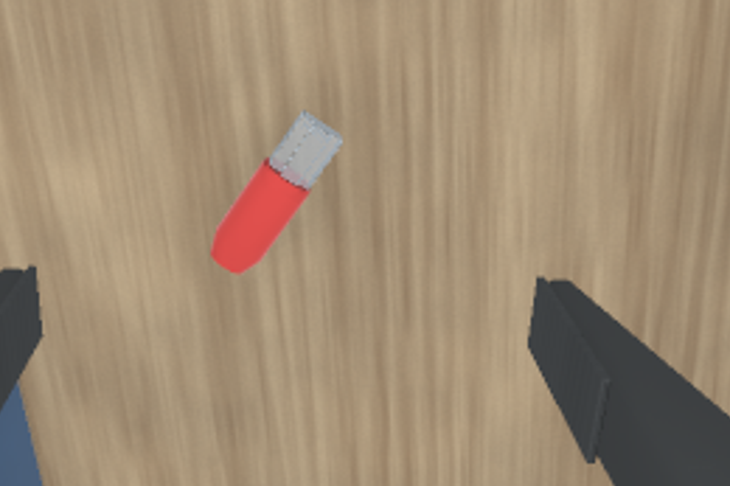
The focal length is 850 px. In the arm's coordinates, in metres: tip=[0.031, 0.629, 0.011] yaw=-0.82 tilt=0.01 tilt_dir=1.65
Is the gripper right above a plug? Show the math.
Plug: pixel (273, 195)
Going straight down, the gripper lands at: (289, 212)
Offset right in the picture ≈ -0.005 m
Offset up in the picture ≈ 0.005 m
Picture right, in the arm's axes = (cos(yaw), sin(yaw)) = (cos(-0.82), sin(-0.82)) = (0.682, -0.731)
Picture up, in the arm's axes = (-sin(yaw), cos(yaw)) = (0.731, 0.682)
Move = offset right · picture right + offset up · picture up = -0.005 · (0.682, -0.731) + 0.005 · (0.731, 0.682) = (0.000, 0.007) m
New position = tip + move = (0.031, 0.629) + (0.000, 0.007) = (0.031, 0.636) m
Distance to move = √(0.000² + 0.007²) = 0.007 m
Lined up (within 0.02 m)? 0.007 < 0.02, so yes
